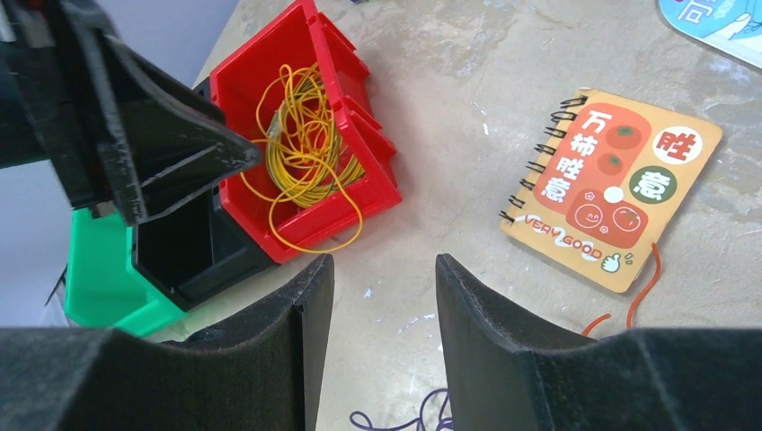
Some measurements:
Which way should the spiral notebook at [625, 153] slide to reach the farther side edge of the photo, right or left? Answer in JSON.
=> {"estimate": "left"}
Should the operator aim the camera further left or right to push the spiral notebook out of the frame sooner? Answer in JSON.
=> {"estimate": "left"}
